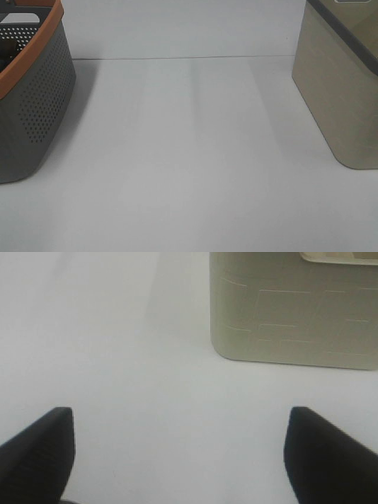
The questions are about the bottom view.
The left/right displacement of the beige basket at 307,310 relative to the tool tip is 0.126 meters right.
